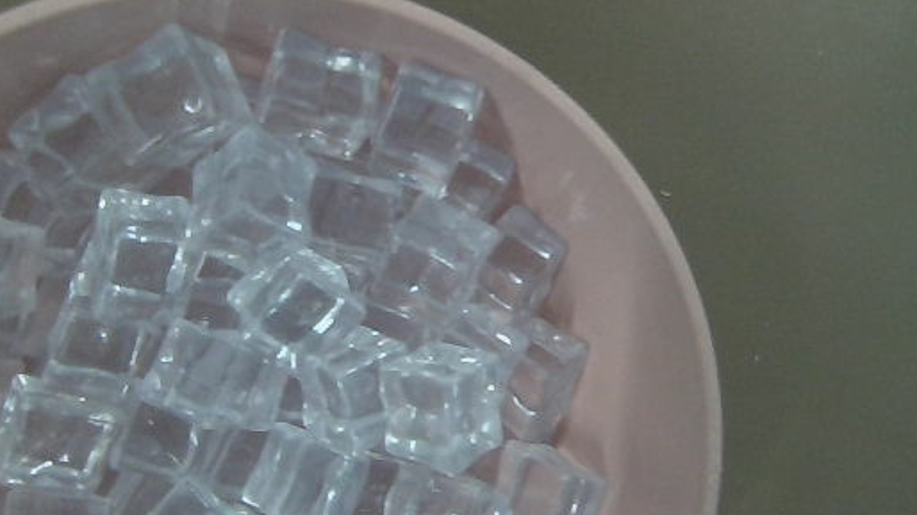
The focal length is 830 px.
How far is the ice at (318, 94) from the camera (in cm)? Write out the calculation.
Real span: about 2.5 cm
Endpoints: (265, 78), (374, 111)
Span in pixels = sqrt((374 - 265)^2 + (111 - 78)^2) = 114 px
Distance from the camera = focal length * real span / span in pixels = 830 * 2.5 / 114 = 18.2 cm
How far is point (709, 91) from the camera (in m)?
0.29
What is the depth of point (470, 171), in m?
0.20
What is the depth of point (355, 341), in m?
0.20
